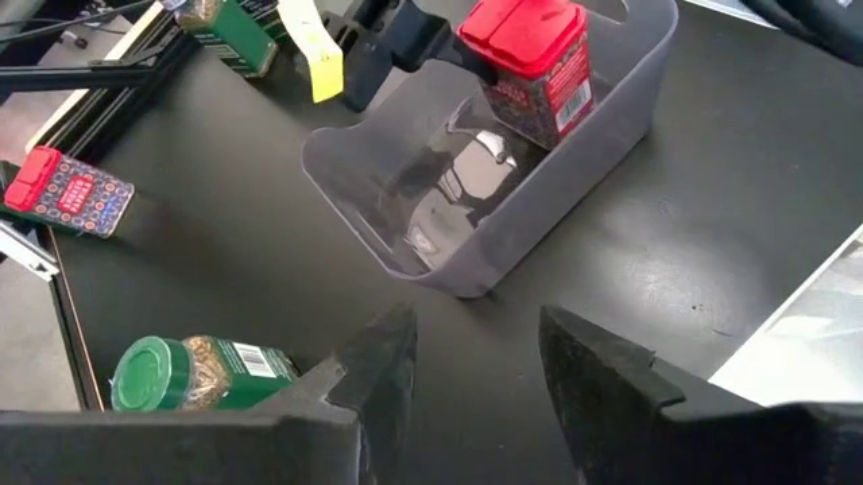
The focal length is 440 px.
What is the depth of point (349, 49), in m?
0.21
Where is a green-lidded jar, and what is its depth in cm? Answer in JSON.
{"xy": [202, 372], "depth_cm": 24.1}
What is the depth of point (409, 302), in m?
0.32
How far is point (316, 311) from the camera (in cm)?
34.9
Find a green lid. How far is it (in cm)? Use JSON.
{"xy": [154, 368], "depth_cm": 22.7}
